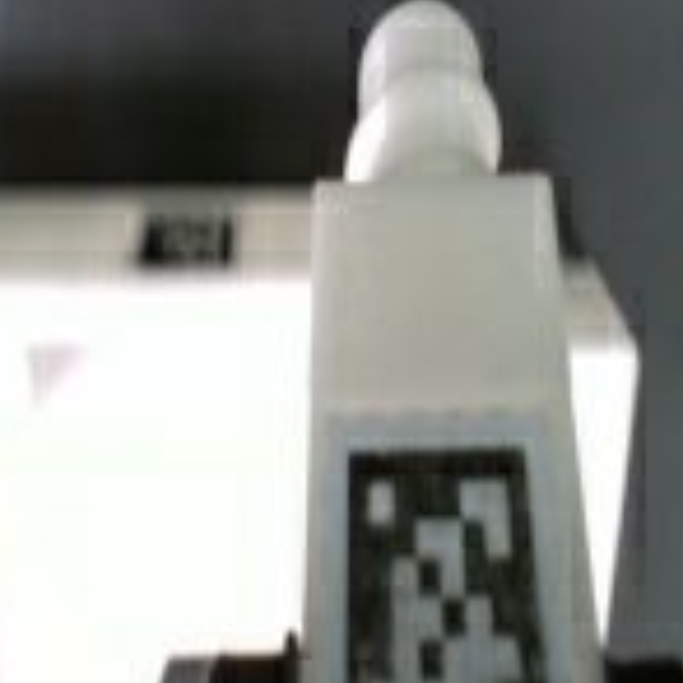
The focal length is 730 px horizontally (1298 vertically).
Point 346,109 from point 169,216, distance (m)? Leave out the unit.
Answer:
0.045
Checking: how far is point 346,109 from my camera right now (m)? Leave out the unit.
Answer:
0.181
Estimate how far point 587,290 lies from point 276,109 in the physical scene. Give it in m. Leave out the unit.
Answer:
0.084
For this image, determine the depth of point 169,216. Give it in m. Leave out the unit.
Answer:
0.177
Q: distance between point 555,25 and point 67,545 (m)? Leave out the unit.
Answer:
0.150
